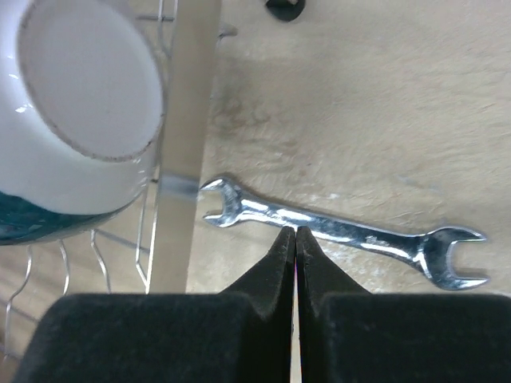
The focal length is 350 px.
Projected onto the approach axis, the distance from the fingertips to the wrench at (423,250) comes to 11 mm.
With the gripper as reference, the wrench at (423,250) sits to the right.
